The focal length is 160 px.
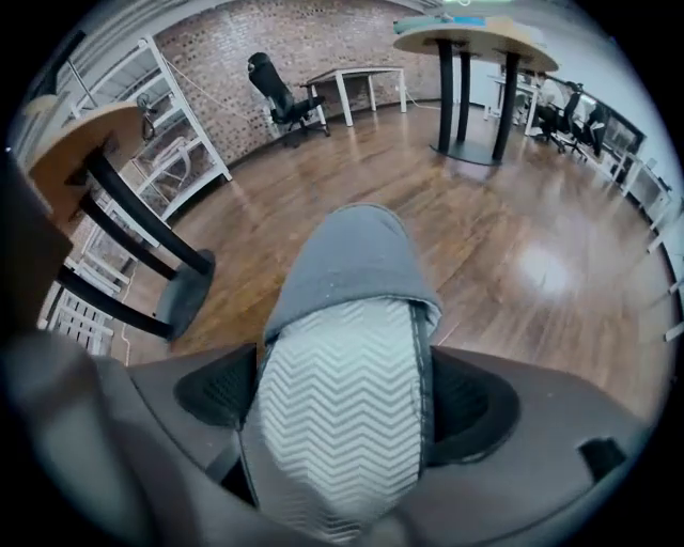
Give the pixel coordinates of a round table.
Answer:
(471,44)

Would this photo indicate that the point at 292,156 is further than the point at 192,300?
Yes

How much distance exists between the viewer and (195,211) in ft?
4.435

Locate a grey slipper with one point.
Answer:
(348,268)

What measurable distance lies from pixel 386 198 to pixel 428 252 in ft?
1.158

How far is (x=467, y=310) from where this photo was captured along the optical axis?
0.385 meters

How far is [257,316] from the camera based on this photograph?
0.526 meters

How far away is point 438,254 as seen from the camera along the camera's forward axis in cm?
49.7

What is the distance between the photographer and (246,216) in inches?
36.43

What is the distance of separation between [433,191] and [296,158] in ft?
4.187

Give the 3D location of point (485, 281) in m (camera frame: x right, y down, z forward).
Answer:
(0.457, 0.031, 0.409)

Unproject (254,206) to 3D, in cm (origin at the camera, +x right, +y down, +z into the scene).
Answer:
(-57.5, -43.5, 96.4)

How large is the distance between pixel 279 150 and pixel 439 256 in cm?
224.2

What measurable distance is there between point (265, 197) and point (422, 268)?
1070mm

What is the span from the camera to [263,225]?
0.808 m

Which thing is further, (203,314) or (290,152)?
(290,152)

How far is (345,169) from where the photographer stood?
957mm

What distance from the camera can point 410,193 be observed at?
0.690m

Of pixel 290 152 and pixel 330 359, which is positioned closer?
pixel 330 359
